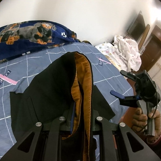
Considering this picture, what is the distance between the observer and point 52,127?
0.06 m

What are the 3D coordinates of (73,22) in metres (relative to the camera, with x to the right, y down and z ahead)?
(-0.062, -0.501, 0.510)

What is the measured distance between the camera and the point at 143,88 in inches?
6.43

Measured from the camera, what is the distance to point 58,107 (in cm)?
11.5

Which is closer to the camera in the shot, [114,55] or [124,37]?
[114,55]

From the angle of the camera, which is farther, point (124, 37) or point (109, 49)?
point (124, 37)

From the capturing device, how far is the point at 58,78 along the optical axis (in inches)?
4.58

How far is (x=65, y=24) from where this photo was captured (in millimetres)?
493

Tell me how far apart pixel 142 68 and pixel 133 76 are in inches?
152.15

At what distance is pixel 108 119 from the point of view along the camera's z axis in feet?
0.84

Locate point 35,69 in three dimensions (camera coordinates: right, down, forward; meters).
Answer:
(-0.194, -0.051, 0.290)

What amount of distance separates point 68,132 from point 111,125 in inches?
1.84

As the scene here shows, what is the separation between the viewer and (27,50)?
30.9 cm

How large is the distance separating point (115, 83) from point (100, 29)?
689 mm

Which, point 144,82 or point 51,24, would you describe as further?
point 51,24

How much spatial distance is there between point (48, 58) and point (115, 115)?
41.5cm

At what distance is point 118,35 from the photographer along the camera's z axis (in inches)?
38.37
